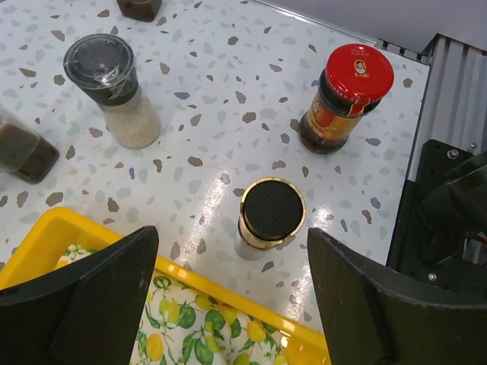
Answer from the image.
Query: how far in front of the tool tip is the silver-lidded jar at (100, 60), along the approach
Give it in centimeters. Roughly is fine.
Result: 18 centimeters
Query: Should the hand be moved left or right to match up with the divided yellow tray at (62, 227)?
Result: Left
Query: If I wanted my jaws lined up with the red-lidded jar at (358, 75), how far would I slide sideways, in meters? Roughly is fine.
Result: 0.11 meters to the right
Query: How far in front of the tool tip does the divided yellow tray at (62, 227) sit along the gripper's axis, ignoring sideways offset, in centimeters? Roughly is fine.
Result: 9 centimeters
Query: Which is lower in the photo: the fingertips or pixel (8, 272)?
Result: Pixel (8, 272)
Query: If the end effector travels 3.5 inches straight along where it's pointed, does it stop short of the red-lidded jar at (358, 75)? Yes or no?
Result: Yes
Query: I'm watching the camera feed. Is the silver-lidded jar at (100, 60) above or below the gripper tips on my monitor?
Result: Above
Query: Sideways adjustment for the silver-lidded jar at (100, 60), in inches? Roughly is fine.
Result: 5 inches to the left
